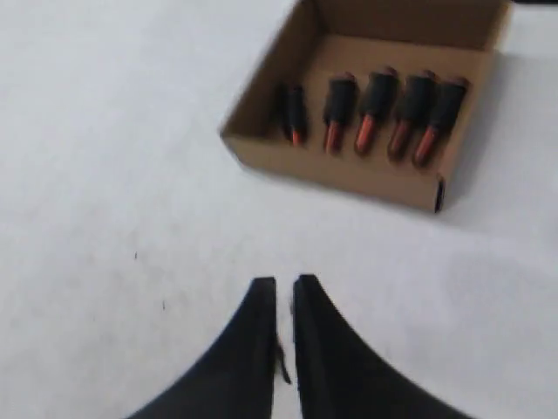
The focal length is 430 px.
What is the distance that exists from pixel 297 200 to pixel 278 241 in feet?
0.107

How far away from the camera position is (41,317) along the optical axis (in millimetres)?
313

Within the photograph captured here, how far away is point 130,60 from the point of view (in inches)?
16.37

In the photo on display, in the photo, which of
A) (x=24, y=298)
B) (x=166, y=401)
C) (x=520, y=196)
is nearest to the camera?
(x=166, y=401)

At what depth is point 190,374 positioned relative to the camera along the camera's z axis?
0.079m

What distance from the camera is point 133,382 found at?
10.77 inches

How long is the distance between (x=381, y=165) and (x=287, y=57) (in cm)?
11.9

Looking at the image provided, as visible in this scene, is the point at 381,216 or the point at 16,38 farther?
the point at 16,38

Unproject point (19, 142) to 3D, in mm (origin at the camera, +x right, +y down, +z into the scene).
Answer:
(-248, -45, 404)

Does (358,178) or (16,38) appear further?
(16,38)

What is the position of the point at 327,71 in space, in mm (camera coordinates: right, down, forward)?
(35, -97, 347)

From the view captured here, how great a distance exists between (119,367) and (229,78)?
0.238 m

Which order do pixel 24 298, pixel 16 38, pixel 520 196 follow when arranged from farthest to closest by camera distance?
pixel 16 38 → pixel 24 298 → pixel 520 196

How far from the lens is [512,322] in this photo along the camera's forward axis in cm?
23.4

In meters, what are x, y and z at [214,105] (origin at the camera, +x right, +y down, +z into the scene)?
(-0.059, -0.073, 0.362)

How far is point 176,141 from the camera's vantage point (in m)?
0.355

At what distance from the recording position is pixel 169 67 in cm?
39.7

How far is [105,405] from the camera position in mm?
272

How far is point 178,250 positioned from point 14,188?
180 millimetres

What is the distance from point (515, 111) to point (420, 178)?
104 millimetres

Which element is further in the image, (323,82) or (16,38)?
(16,38)

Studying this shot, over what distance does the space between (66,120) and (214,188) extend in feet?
0.589

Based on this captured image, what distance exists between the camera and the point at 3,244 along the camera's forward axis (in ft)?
1.157
